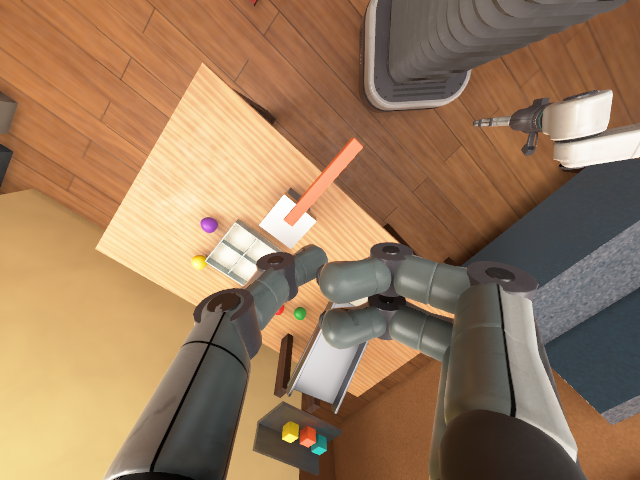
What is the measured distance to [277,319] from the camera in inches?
31.85

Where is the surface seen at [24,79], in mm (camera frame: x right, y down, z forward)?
(-1532, -832, 1196)

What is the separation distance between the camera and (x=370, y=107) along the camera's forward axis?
4.012 feet

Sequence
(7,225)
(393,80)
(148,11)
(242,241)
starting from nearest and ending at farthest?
(242,241), (393,80), (148,11), (7,225)

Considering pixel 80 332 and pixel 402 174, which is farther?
pixel 402 174

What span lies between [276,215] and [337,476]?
9.459 ft

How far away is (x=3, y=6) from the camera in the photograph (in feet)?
3.549

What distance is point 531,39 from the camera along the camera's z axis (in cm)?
59.2

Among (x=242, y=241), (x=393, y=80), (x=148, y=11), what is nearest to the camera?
(x=242, y=241)

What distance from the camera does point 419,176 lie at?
1.480 meters

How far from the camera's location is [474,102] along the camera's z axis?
1321mm

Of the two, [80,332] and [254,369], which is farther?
[254,369]

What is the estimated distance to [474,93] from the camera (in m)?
1.303

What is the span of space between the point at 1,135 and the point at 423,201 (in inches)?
99.02

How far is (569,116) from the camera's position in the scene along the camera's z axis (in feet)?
1.429

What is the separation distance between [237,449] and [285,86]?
1.914m

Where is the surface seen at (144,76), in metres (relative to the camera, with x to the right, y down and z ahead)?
(-0.921, -0.858, 1.211)

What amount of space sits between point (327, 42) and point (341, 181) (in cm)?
70.9

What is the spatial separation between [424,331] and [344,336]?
3.0cm

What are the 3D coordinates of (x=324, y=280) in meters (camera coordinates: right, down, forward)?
(0.002, 0.014, 0.081)

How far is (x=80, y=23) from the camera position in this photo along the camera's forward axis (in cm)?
111.7

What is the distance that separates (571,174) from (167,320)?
2734 millimetres

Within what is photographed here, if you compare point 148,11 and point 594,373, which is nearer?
point 148,11
